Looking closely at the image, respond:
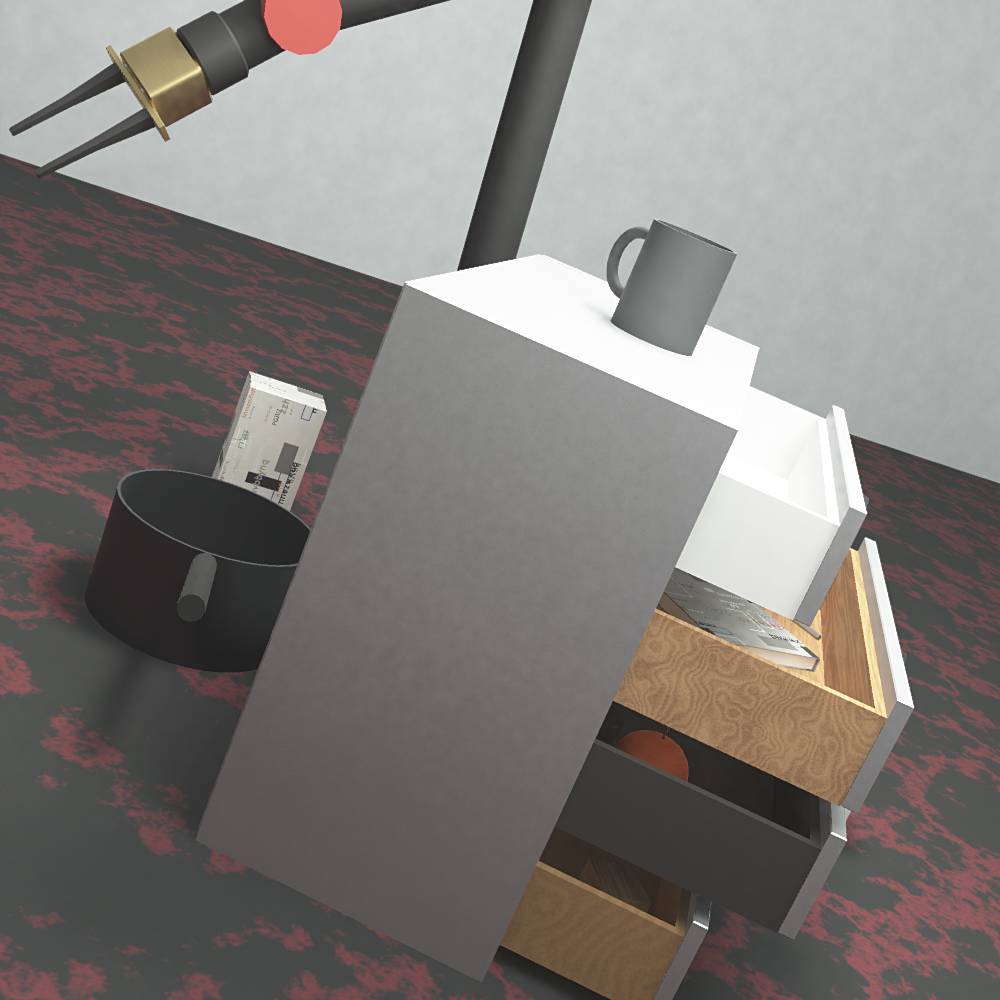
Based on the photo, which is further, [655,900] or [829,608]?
[829,608]

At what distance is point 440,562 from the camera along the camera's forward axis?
3.068 feet

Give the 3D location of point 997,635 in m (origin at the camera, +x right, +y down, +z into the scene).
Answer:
(0.940, 0.256, 2.596)

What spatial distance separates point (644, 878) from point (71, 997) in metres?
0.525

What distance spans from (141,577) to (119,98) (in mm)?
2295

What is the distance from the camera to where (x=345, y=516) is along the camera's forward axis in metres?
0.942

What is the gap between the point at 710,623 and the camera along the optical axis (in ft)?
3.775

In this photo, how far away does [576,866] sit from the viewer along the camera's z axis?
1.160m

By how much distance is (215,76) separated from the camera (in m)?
1.307

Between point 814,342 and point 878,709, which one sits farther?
point 814,342

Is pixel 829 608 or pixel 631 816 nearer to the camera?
pixel 631 816

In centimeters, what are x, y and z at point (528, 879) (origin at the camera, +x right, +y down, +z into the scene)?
(2.0, 26.8, 97.1)

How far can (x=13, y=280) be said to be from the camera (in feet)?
7.329

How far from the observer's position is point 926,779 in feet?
5.694

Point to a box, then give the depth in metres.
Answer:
(271,438), 1.626 metres

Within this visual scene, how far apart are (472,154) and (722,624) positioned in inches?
102.62

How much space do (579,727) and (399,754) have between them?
0.132 metres

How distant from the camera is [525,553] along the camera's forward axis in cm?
92.1
